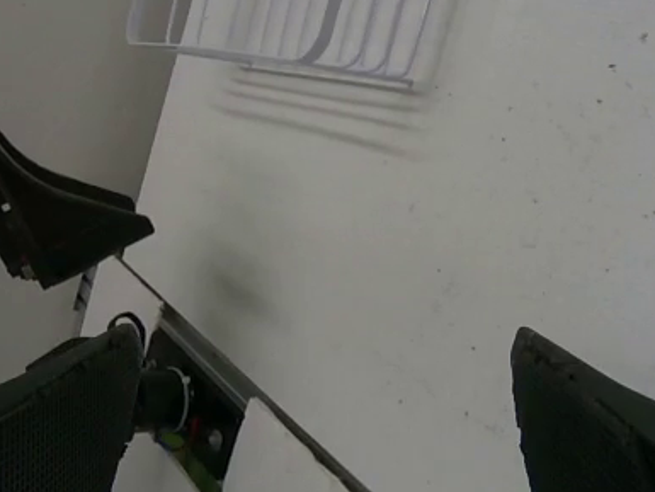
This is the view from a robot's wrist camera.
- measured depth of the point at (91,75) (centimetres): 84
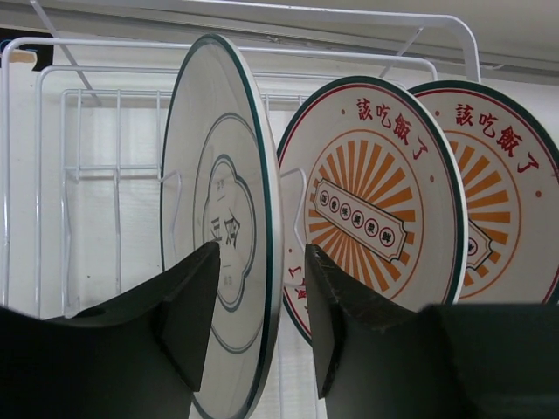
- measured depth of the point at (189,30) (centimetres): 31
